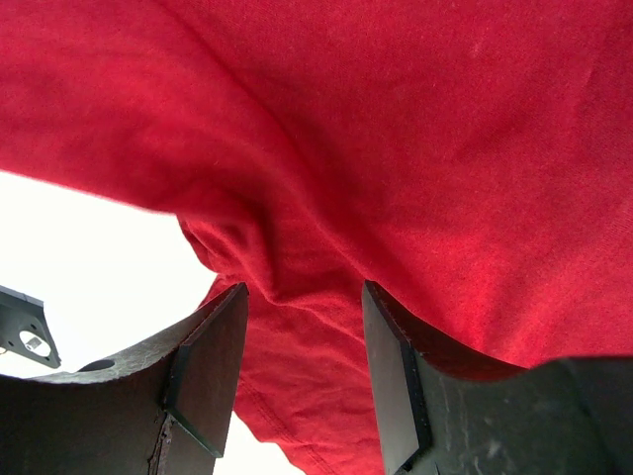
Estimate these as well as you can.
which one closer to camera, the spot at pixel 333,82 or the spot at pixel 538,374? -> spot at pixel 538,374
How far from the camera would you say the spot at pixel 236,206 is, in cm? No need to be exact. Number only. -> 19
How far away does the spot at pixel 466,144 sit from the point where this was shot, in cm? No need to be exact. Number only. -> 15
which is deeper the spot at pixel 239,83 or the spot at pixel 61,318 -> spot at pixel 61,318
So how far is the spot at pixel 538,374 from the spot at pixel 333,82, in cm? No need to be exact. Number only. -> 14
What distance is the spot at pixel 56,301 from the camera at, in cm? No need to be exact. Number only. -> 30
